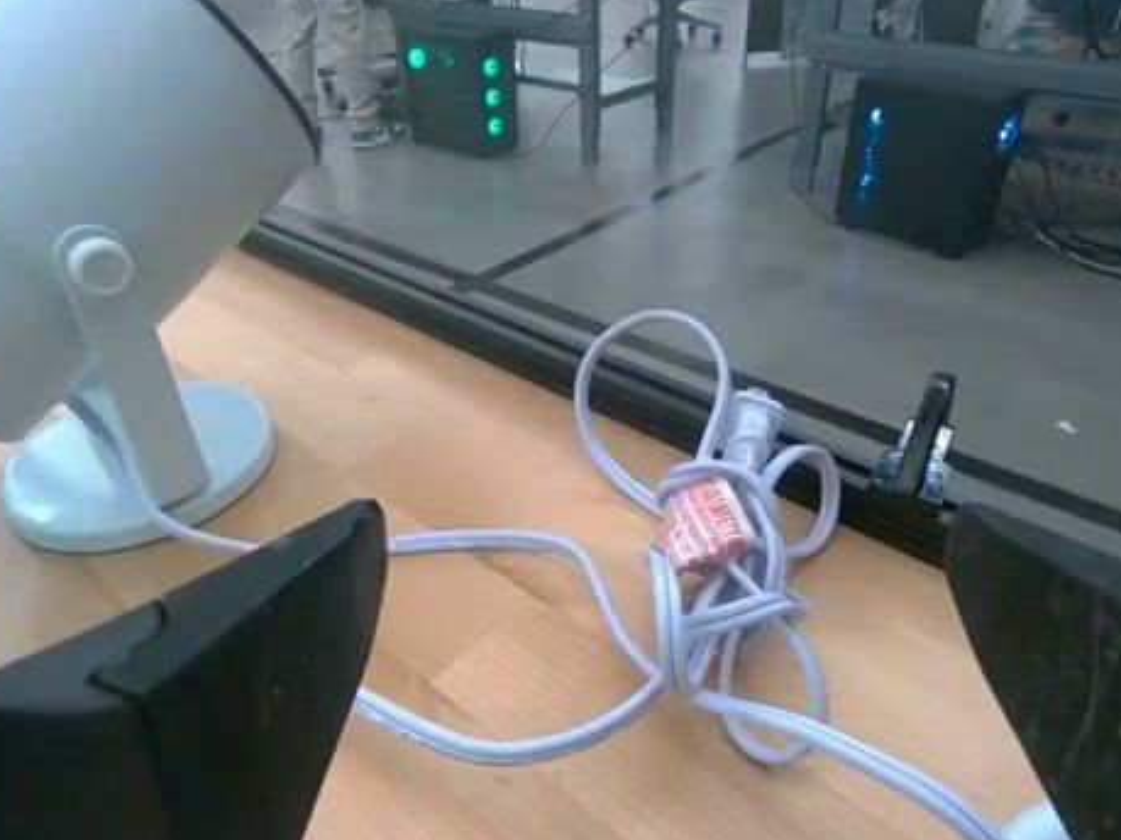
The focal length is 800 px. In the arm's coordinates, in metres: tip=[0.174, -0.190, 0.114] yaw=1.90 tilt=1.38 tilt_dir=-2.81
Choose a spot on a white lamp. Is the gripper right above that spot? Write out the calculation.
White lamp: pixel (13, 247)
Spot straight below the gripper: below the image
Gap right in the image ≈ -0.184 m
Gap up in the image ≈ 0.145 m
Image right, in the arm's axes = (cos(yaw), sin(yaw)) = (cos(1.90), sin(1.90)) = (-0.323, 0.946)
Image up, in the arm's axes = (-sin(yaw), cos(yaw)) = (-0.946, -0.323)
Move = gap right * image right + gap up * image up = -0.184 * (-0.323, 0.946) + 0.145 * (-0.946, -0.323) = (-0.078, -0.221) m
Target = tip + move = (0.174, -0.190) + (-0.078, -0.221) = (0.096, -0.411) m
Length of the move = sqrt((-0.078)^2 + (-0.221)^2) = 0.234 m
Lined up (within 0.02 m)? 0.234 >= 0.02, so no
